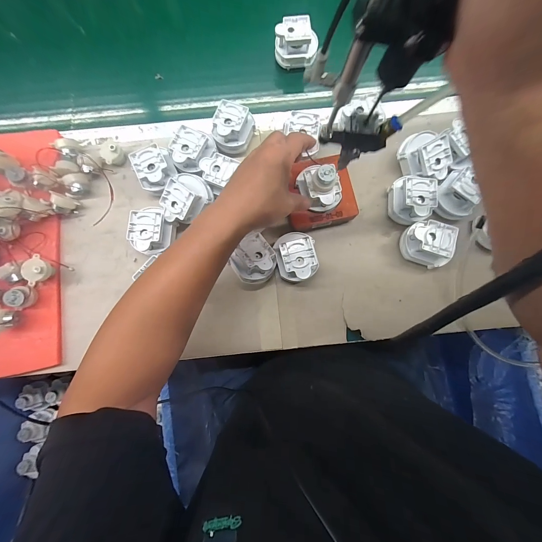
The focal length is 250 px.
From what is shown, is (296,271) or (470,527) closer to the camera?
(470,527)

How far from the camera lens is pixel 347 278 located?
38.3 cm

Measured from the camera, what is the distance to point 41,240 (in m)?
0.374

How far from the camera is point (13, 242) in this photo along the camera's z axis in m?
0.372

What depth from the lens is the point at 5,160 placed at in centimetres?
38.5

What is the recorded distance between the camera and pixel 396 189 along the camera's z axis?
375 millimetres

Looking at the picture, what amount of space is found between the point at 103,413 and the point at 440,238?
42.7cm

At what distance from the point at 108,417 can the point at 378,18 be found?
0.329 metres

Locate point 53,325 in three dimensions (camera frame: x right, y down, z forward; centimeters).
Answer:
(-31.3, 7.8, 36.1)

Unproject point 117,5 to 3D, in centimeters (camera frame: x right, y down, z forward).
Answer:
(-35.1, -60.6, 57.3)

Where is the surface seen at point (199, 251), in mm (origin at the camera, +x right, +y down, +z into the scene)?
(-67, -19, 235)

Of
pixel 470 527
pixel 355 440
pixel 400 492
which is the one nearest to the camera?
pixel 470 527

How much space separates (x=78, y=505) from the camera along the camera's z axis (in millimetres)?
175

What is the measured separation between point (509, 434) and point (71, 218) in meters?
0.987

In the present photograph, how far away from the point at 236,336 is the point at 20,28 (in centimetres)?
87.3

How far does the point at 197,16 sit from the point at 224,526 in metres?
0.962

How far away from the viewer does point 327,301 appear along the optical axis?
14.80 inches

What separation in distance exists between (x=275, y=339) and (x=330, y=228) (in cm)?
18.9

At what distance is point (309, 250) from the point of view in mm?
342

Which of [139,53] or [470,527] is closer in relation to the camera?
[470,527]

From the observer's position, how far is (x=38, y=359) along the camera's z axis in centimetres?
35.4

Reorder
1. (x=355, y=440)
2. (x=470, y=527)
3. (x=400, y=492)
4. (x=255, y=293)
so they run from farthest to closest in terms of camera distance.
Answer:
(x=255, y=293), (x=355, y=440), (x=400, y=492), (x=470, y=527)
